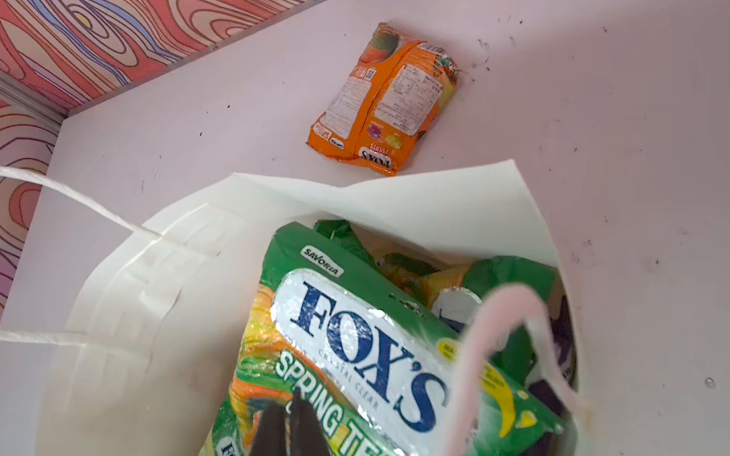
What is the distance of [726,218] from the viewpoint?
356 mm

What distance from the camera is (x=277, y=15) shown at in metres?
0.65

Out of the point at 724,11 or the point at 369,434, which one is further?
the point at 724,11

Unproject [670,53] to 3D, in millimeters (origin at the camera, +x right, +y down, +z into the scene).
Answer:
(242, -136, 401)

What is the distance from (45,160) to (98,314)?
0.82 m

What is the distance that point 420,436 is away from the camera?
0.588ft

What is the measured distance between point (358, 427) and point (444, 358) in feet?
0.14

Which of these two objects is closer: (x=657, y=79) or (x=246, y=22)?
(x=657, y=79)

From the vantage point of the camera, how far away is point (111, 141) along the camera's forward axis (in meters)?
0.72

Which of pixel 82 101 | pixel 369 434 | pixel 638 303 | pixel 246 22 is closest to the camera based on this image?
pixel 369 434

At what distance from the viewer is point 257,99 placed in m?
0.59

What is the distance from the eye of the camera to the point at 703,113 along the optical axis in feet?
1.25

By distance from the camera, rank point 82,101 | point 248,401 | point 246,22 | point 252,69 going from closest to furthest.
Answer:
1. point 248,401
2. point 252,69
3. point 246,22
4. point 82,101

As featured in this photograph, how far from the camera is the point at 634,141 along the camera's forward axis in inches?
15.44

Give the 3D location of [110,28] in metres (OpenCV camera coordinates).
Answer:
(-0.431, -0.317, 0.665)

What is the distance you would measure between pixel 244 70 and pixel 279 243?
0.48 meters

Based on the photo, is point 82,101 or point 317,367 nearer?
point 317,367

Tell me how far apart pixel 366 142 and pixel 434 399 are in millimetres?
319

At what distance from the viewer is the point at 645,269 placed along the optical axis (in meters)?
0.36

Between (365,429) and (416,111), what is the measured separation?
31.9 centimetres

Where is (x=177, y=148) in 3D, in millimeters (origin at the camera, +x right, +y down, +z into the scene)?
(-286, -112, 629)

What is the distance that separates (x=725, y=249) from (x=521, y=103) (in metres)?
0.17

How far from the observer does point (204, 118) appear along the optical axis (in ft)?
2.05
